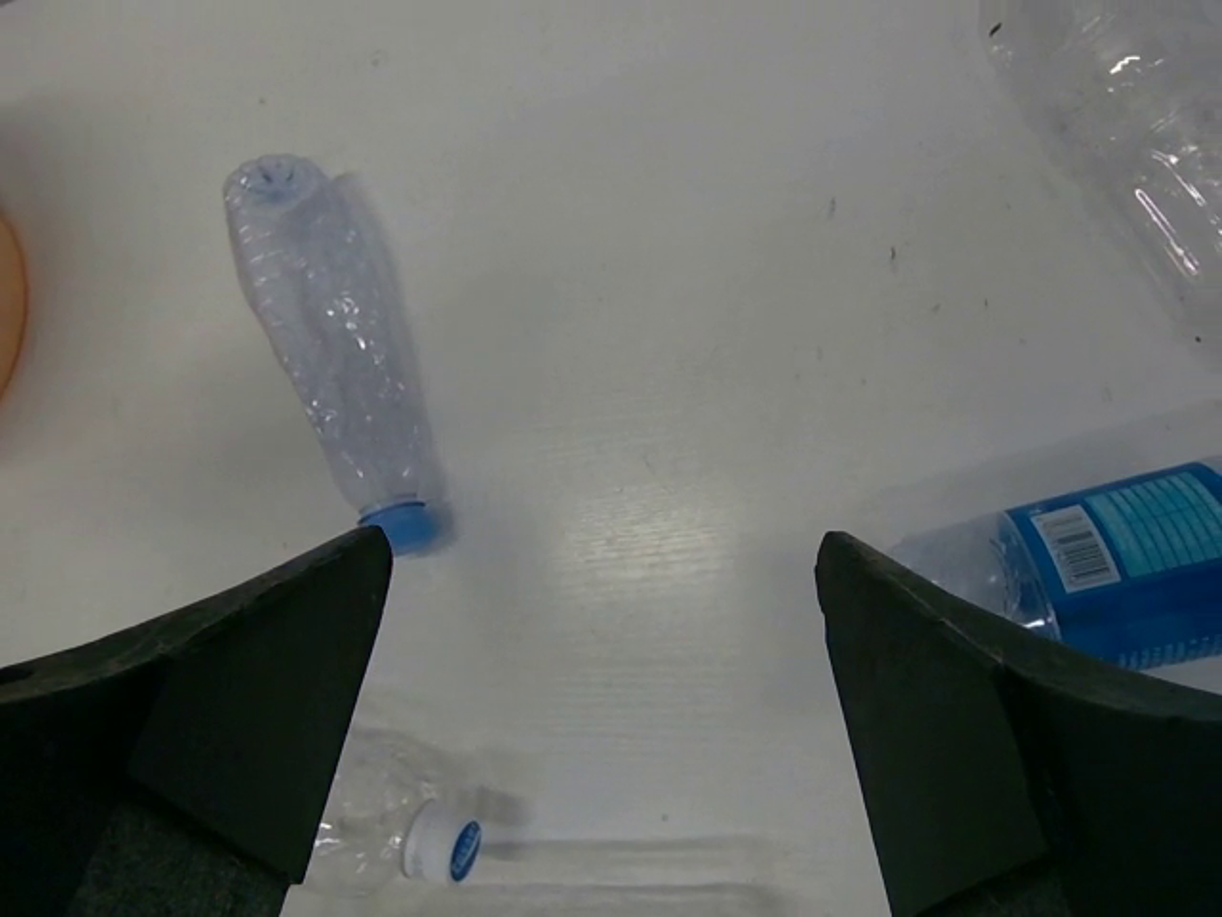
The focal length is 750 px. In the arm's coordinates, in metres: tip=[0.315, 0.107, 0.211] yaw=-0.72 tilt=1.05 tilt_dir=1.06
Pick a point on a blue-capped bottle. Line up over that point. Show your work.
Blue-capped bottle: pixel (335, 346)
Spot straight below the gripper: (764, 557)
Gap right in the picture ≈ -0.227 m
Gap up in the picture ≈ 0.112 m
Picture right, in the arm's axes = (cos(yaw), sin(yaw)) = (cos(-0.72), sin(-0.72)) = (0.752, -0.659)
Picture up, in the arm's axes = (-sin(yaw), cos(yaw)) = (0.659, 0.752)
Move = gap right · picture right + gap up · picture up = -0.227 · (0.752, -0.659) + 0.112 · (0.659, 0.752) = (-0.097, 0.234) m
New position = tip + move = (0.315, 0.107) + (-0.097, 0.234) = (0.218, 0.341) m
Length of the move = √((-0.097)² + 0.234²) = 0.253 m
Lined up before the move (within 0.02 m)? 0.253 ≥ 0.02, so no
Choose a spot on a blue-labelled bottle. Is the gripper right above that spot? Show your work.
Blue-labelled bottle: pixel (1119, 562)
Spot straight below the gripper: (764, 557)
Gap right in the picture ≈ 0.122 m
Gap up in the picture ≈ -0.002 m
Picture right, in the arm's axes = (cos(yaw), sin(yaw)) = (cos(-0.72), sin(-0.72)) = (0.752, -0.659)
Picture up, in the arm's axes = (-sin(yaw), cos(yaw)) = (0.659, 0.752)
Move = gap right · picture right + gap up · picture up = 0.122 · (0.752, -0.659) + (-0.002) · (0.659, 0.752) = (0.090, -0.082) m
New position = tip + move = (0.315, 0.107) + (0.090, -0.082) = (0.405, 0.025) m
Length of the move = √(0.090² + (-0.082)²) = 0.122 m
Lined up (within 0.02 m)? 0.122 ≥ 0.02, so no
